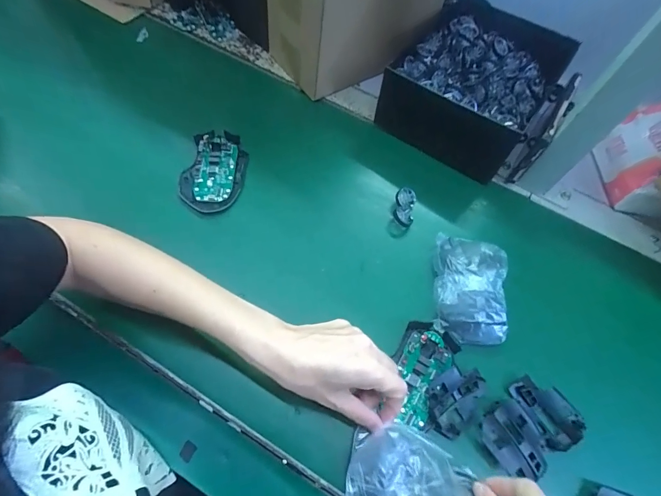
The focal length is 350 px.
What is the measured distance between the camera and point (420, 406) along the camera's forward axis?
32.9 centimetres

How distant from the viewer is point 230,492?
11.58 inches

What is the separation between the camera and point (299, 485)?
0.304m

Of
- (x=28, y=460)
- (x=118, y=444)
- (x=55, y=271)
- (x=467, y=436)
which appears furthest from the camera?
(x=467, y=436)

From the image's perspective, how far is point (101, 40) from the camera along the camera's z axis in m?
0.548

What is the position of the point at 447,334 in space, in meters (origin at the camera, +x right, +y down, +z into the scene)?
(0.119, 0.088, 0.358)

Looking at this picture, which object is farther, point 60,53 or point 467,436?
point 60,53

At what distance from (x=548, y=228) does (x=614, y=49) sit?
44.3cm

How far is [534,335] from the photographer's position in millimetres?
485

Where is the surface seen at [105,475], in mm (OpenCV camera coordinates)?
(-129, 130, 201)

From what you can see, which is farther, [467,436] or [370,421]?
[467,436]

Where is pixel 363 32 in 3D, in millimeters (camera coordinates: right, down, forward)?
(43, -284, 464)

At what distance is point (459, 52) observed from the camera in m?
0.475

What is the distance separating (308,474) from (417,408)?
0.113m

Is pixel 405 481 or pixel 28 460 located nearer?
pixel 28 460

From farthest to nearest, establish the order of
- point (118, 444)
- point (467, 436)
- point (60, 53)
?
point (60, 53), point (467, 436), point (118, 444)

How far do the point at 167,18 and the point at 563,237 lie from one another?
682 mm

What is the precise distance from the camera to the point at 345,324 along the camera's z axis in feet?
1.033

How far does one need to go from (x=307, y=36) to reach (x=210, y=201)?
0.247m

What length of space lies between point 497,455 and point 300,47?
1.783ft

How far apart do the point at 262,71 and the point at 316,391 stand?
466mm

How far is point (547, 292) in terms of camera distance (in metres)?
0.479

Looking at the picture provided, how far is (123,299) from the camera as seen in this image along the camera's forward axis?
0.290m
